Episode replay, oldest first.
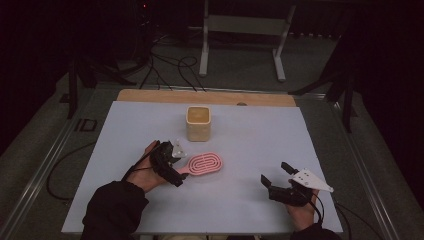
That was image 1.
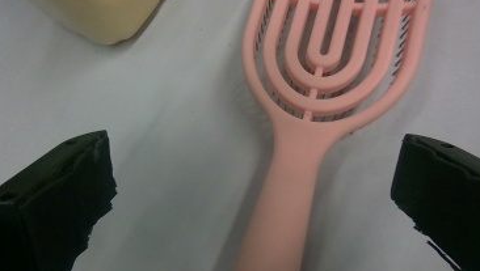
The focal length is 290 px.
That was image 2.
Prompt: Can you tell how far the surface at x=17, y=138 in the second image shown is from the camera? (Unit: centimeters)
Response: 17.5 centimetres.

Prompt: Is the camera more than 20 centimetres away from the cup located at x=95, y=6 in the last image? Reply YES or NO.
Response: NO.

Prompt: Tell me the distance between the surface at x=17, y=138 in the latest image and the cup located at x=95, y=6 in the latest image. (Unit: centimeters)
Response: 10.3 centimetres.

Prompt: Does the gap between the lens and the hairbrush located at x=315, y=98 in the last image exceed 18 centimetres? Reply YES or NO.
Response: NO.

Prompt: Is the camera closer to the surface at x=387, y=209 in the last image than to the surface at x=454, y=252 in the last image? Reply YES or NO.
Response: NO.

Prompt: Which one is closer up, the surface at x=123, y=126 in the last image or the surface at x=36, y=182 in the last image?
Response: The surface at x=36, y=182 in the last image.

